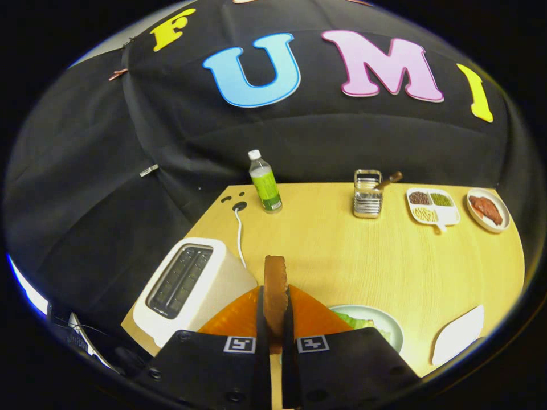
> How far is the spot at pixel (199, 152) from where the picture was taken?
77.3 centimetres
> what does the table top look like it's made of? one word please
wood
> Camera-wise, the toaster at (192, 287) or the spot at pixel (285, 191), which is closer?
the toaster at (192, 287)
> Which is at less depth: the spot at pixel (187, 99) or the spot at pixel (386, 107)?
the spot at pixel (386, 107)
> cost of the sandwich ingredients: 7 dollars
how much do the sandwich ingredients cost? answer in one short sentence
the sandwich ingredients cost 7 dollars.
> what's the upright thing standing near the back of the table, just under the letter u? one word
bottle
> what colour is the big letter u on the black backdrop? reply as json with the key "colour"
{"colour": "blue"}
